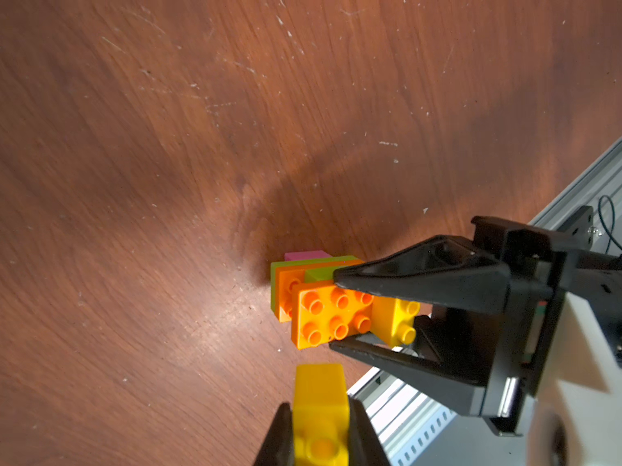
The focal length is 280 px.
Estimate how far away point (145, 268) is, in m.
0.17
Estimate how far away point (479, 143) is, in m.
0.27
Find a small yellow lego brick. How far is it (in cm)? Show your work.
Pixel: (321, 405)
Opposite edges: (293, 427), (348, 427)
Size in pixels = 348 − 293 = 55 px
Actual size ≈ 1.4 cm
Depth = focal length × actual size / size in pixels = 280 × 1.4 / 55 = 7.1 cm
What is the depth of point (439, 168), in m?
0.25
